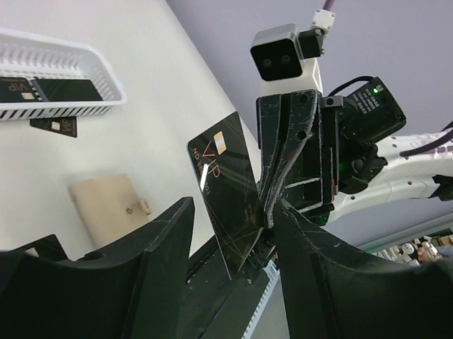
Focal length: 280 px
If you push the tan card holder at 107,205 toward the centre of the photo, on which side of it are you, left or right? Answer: Left.
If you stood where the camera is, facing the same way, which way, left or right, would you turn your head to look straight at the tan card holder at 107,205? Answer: Left.
